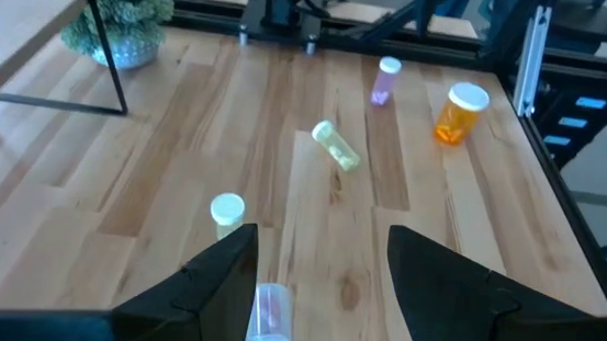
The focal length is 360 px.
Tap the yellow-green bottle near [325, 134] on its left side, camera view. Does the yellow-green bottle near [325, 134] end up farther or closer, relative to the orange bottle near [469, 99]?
closer
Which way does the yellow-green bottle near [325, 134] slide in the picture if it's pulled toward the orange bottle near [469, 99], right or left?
right
